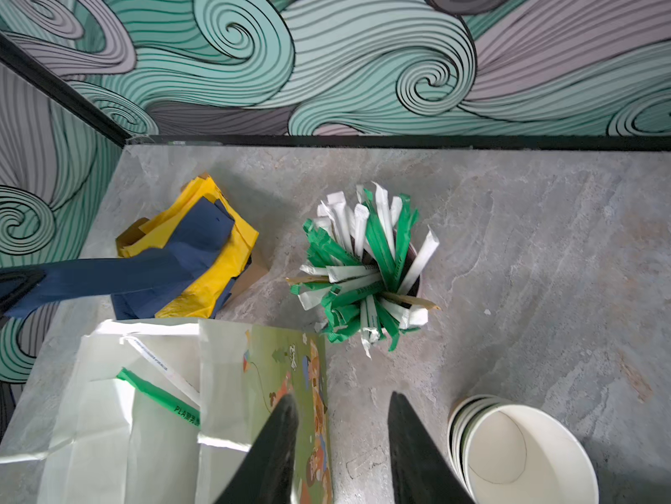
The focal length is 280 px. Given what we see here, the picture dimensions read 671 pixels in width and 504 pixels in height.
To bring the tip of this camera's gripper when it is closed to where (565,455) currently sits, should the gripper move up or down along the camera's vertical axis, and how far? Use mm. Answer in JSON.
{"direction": "down", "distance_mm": 102}

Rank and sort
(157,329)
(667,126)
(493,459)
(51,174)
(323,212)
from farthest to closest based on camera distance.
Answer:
(51,174)
(667,126)
(493,459)
(323,212)
(157,329)

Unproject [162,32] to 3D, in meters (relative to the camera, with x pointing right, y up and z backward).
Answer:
(-0.268, 0.319, -0.440)

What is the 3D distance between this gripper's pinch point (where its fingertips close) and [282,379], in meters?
0.21

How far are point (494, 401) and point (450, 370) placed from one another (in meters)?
0.13

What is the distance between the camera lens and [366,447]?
38.5cm

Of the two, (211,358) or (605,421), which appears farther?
(605,421)

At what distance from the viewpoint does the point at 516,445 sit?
0.922ft

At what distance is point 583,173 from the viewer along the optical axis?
419 millimetres

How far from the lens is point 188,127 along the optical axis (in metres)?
0.64

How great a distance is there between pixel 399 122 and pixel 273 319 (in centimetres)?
39.4

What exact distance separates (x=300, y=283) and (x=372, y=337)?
0.07 metres

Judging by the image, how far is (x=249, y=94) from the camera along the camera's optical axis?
20.49 inches

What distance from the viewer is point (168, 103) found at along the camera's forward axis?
1.913 ft

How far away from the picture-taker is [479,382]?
0.38 metres

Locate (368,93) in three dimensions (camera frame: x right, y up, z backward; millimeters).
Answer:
(57, 249, -471)

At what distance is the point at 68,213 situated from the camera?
25.00 inches

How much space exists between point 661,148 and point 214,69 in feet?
2.36

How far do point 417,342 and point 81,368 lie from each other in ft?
1.20

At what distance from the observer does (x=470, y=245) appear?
0.43 m

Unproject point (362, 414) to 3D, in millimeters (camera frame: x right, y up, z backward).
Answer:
(39, -212, -398)

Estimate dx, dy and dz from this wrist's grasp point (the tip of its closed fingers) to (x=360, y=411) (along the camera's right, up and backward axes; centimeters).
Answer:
(3.4, -16.0, -30.5)

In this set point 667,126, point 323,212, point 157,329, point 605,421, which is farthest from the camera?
point 667,126

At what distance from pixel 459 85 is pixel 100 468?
0.58 m

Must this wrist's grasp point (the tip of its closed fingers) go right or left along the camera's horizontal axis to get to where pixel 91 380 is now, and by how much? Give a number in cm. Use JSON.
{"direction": "left", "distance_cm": 19.4}

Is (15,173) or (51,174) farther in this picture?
(51,174)

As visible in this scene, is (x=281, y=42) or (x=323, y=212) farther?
(x=281, y=42)
